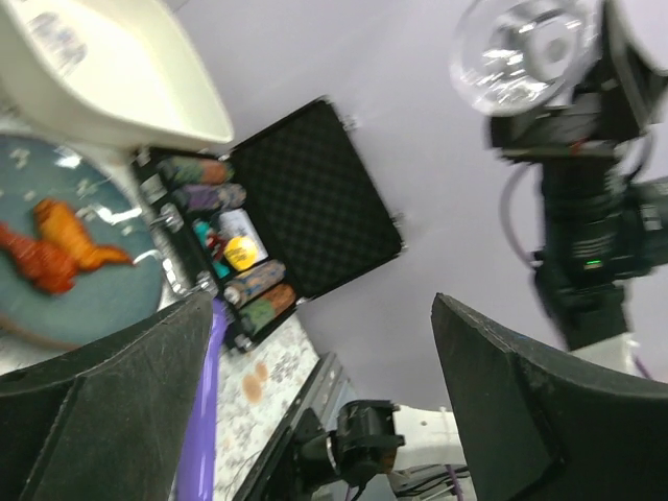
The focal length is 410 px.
The side offset from the fingertips to the purple tube at (198,453) works out to 12 cm left.
For the fingers to line up with the blue plate at (110,297), the hand should shift 21 cm left.
The fingertips would come level with the blue plate at (110,297) after a forward move of 13 cm.
